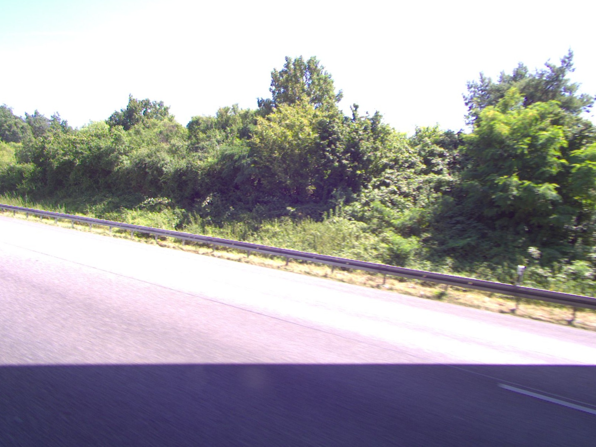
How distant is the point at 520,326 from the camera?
28.4 ft

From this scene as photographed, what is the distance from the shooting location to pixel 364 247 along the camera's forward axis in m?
16.1

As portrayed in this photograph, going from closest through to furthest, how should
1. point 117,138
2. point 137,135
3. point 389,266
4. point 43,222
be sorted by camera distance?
point 389,266, point 43,222, point 117,138, point 137,135

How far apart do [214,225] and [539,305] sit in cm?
1559

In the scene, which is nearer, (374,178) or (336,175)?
(336,175)

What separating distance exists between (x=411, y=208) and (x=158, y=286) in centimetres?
1504

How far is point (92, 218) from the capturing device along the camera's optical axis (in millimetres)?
21067

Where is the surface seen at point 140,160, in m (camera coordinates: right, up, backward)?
(-11.24, 4.32, -26.11)

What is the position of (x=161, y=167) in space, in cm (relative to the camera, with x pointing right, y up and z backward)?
(-992, 394, -2650)

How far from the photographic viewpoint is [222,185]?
2445 cm

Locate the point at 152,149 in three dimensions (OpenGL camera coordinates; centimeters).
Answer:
(-1062, 517, -2669)

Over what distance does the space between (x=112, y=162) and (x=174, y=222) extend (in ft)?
37.9

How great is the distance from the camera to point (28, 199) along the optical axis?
3104 cm

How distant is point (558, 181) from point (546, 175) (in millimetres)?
1474

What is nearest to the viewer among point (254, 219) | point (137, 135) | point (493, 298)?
point (493, 298)

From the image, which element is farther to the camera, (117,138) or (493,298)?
(117,138)

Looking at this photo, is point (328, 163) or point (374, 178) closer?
point (328, 163)

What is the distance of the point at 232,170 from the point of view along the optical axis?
74.4 ft

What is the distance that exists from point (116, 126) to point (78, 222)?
11.1m

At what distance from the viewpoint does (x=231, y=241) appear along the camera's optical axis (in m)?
15.8

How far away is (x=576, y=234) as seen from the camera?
15.4 meters

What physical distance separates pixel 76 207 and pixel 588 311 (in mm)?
30766

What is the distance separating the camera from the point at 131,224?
23.0 meters
